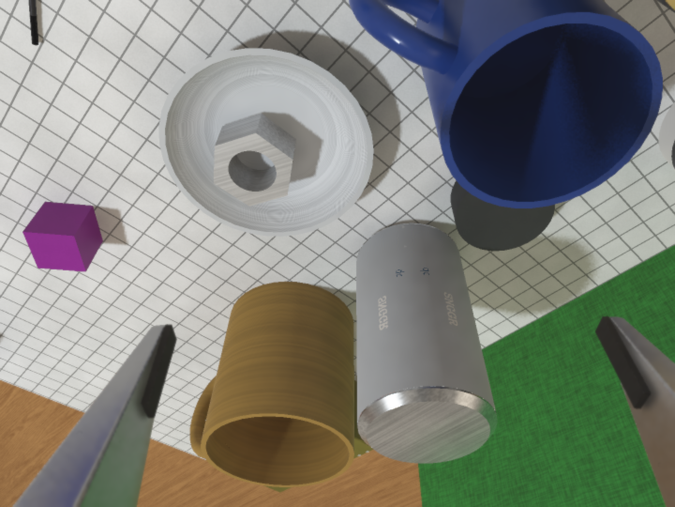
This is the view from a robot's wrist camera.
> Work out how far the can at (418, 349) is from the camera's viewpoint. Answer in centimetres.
roughly 23.9 centimetres
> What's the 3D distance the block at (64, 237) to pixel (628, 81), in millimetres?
roughly 282 millimetres
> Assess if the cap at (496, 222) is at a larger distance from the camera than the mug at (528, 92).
yes
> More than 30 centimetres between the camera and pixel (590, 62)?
no
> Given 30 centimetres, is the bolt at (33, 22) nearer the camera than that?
yes
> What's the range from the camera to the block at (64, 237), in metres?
roughly 0.288 metres
